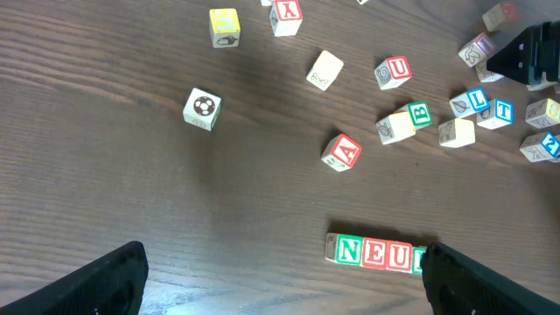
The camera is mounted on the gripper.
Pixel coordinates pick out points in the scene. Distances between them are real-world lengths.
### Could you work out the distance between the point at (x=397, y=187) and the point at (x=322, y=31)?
~228 mm

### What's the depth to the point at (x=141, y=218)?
~282 mm

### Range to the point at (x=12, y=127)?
~272 mm

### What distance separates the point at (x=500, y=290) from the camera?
~64 mm

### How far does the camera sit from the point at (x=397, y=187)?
~358 mm

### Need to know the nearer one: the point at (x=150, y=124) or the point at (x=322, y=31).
The point at (x=150, y=124)

